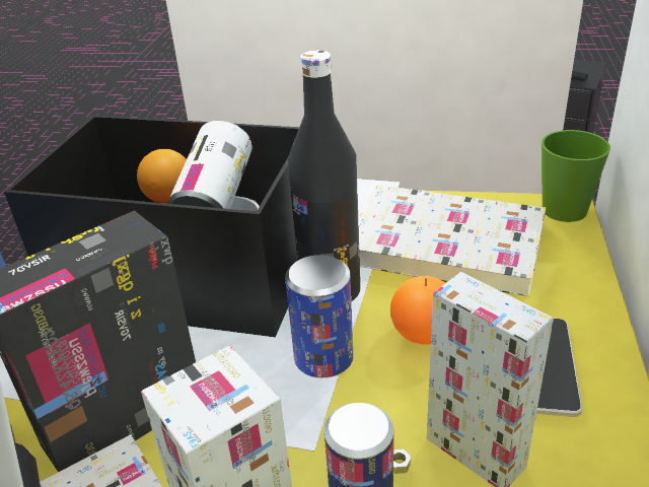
distance pixel (39, 435) to the cup at (570, 175): 70.2 centimeters
dist the nut at (404, 458) to the box at (92, 335): 30.6 centimeters
deeper object, the book at (450, 237) vs the nut at (404, 458): the book
farther from camera (the box at (92, 335) vs pixel (358, 431)): the box at (92, 335)
the cup at (570, 175) range from camera: 91.4 centimeters
pixel (464, 431) / the book at (450, 237) distance: 33.0 centimeters
true distance pixel (184, 279) to pixel (358, 431): 33.8 centimeters
